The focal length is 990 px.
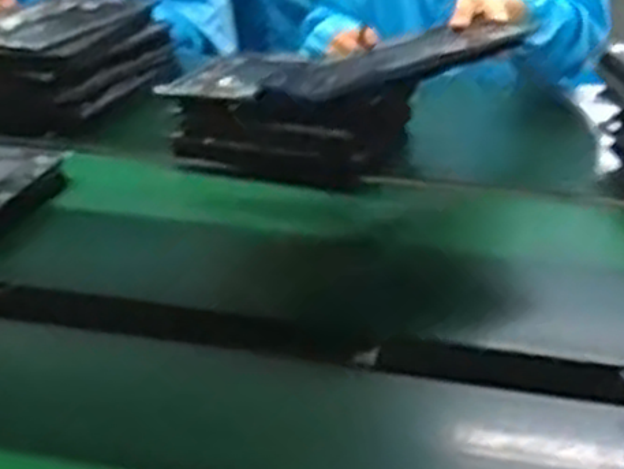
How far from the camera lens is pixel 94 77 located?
1.36 m

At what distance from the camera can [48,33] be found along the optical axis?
139.1 centimetres

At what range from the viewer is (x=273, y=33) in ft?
5.86

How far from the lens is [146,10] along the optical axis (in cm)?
145.3

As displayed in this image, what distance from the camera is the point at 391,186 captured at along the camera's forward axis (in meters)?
1.13

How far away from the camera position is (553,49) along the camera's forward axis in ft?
4.05

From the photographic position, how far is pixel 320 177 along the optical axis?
3.814 feet

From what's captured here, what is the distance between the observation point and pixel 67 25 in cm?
142.4

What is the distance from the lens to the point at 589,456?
727 mm
